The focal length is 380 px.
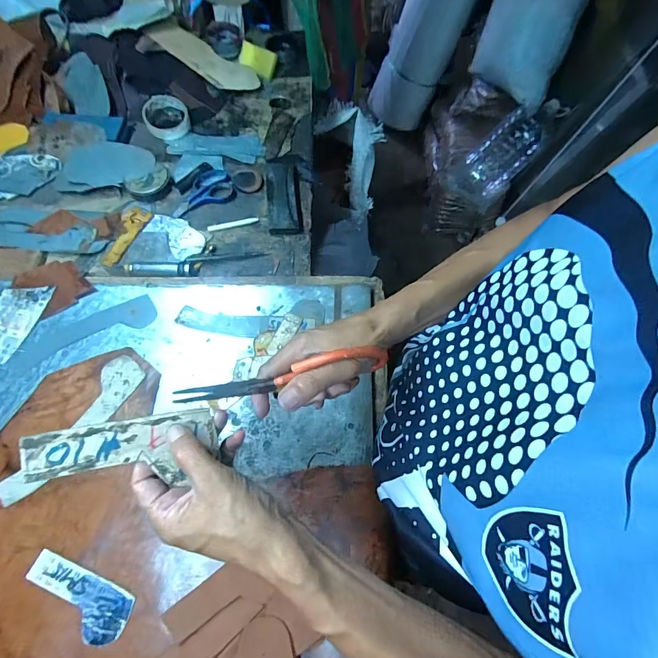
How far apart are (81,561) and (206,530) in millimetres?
287

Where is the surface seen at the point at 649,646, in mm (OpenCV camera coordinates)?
(126, 125, 150)

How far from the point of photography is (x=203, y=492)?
26.0cm

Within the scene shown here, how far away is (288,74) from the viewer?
0.867m

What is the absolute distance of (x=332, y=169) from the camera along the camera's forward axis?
1045 mm

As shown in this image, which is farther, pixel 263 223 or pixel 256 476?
pixel 263 223

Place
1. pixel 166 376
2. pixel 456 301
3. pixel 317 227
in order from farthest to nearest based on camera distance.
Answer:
pixel 317 227 > pixel 166 376 > pixel 456 301

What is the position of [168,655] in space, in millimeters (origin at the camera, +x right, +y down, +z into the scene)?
(-163, 331, 387)

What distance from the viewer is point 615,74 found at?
1375 millimetres

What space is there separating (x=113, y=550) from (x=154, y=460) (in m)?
0.235

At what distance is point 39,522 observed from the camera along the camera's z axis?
1.429ft

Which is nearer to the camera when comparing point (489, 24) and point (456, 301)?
point (456, 301)

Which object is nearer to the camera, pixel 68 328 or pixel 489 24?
pixel 68 328

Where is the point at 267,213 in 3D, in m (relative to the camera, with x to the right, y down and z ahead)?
(-0.108, -0.202, 0.666)

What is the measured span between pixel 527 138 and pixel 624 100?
300 millimetres

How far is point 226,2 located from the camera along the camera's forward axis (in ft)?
2.758

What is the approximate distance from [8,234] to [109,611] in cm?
58.7

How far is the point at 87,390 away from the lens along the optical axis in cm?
50.7

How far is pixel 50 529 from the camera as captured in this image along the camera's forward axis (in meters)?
0.434

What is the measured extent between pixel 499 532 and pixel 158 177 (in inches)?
27.90

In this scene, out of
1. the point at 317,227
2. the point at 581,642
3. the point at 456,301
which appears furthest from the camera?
the point at 317,227

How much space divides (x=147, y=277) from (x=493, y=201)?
1.461 m

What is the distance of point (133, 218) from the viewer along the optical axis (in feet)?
2.117
